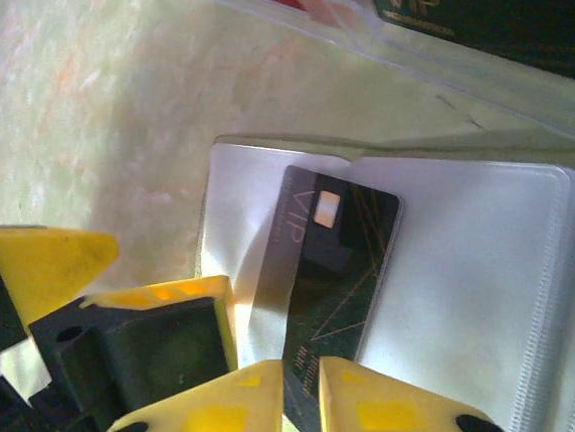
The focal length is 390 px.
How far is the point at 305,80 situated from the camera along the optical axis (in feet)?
0.512

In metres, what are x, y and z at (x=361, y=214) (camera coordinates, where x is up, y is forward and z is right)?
(0.000, 0.129, 0.024)

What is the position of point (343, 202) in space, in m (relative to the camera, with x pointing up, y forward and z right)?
(0.004, 0.134, 0.019)

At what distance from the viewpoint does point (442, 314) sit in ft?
0.366

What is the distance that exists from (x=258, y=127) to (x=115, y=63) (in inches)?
5.53

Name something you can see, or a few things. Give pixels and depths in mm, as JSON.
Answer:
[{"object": "black card", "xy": [332, 274], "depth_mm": 136}, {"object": "open card holder", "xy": [472, 284], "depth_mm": 106}]

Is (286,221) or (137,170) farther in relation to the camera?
(137,170)

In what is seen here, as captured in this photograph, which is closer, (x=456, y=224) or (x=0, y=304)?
(x=456, y=224)

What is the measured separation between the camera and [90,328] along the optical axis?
0.102 m

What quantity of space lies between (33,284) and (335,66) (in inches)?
6.99

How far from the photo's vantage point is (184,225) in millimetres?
197

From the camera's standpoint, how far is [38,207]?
315 millimetres

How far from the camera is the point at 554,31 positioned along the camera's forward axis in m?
0.091

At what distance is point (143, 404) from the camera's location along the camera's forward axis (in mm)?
108

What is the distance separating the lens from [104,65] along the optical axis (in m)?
0.261

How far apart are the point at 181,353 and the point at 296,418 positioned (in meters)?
0.056

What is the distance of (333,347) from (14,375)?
322 millimetres

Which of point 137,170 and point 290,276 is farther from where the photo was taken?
point 137,170
